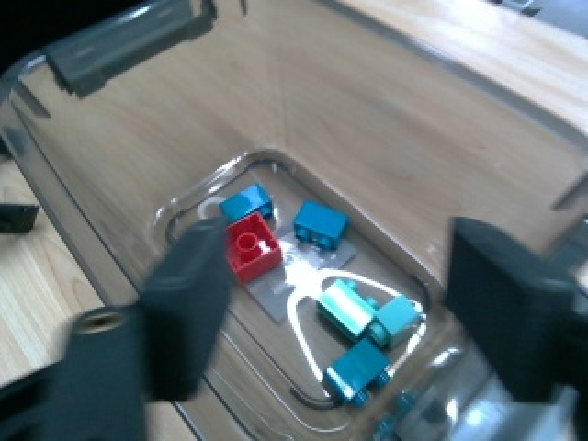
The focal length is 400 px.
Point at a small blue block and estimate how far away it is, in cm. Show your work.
Pixel: (318, 223)
Edge pixels: (297, 217), (342, 234)
Size in pixels = sqrt((342 - 297)^2 + (234 - 217)^2) = 48 px
Physical size ≈ 3.1 cm
Depth = focal length * physical size / size in pixels = 400 * 3.1 / 48 = 25.8 cm
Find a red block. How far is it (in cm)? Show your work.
Pixel: (254, 245)
Edge pixels: (237, 221), (263, 272)
Size in pixels = sqrt((263 - 237)^2 + (272 - 221)^2) = 57 px
Physical size ≈ 3.6 cm
Depth = focal length * physical size / size in pixels = 400 * 3.6 / 57 = 25.3 cm
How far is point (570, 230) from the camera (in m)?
0.13
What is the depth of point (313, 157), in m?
0.30
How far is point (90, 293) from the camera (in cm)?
26.3
